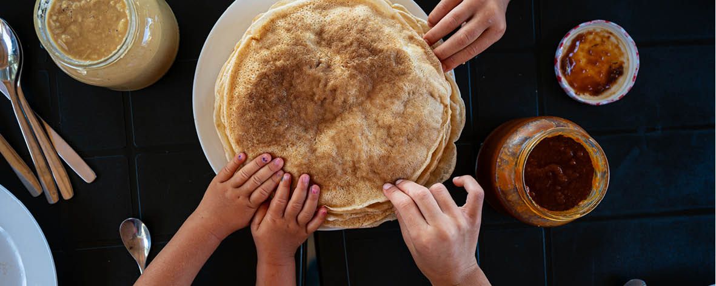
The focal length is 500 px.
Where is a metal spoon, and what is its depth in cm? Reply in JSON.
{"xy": [136, 240], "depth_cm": 46.1}
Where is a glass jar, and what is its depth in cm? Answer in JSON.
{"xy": [514, 159], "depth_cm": 39.6}
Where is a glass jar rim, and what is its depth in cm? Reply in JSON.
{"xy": [598, 175], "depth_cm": 40.2}
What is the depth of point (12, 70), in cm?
44.2
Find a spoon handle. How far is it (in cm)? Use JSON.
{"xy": [33, 149], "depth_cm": 44.9}
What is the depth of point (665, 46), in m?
0.483
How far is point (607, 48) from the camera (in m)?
0.462
